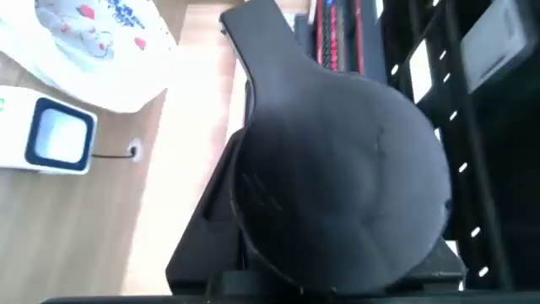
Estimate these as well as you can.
Operator: how about the spot at pixel [81, 187], is it farther than 20 centimeters from the camera
Yes or no?
Robot: Yes.
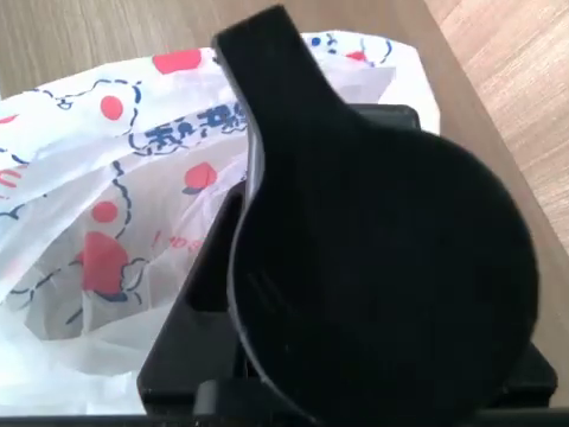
Operator: how about the spot at pixel [121, 173], is it farther than 40 centimeters from the camera
Yes or no?
Robot: No.
